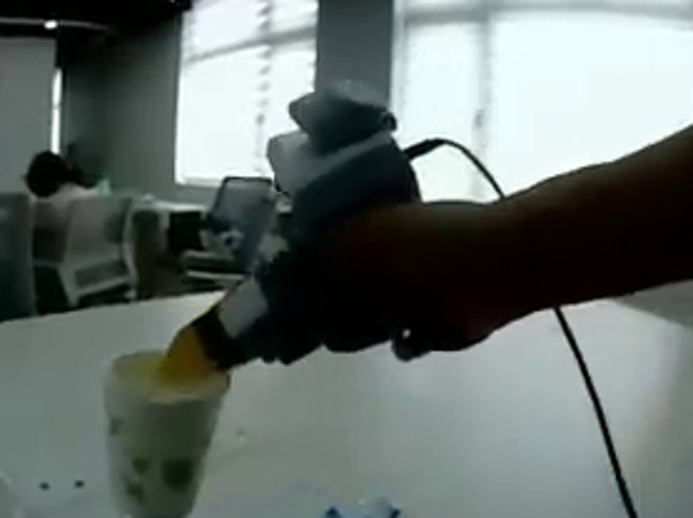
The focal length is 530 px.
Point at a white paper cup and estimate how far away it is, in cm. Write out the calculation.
Location: (158, 424)
Edges: (108, 424), (206, 452)
Size in pixels = sqrt((206 - 108)^2 + (452 - 424)^2) = 102 px
True size: about 5.4 cm
Distance from the camera = focal length * true size / size in pixels = 530 * 5.4 / 102 = 28.1 cm
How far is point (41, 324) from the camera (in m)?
0.861
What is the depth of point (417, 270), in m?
0.224
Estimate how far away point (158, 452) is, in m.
0.265
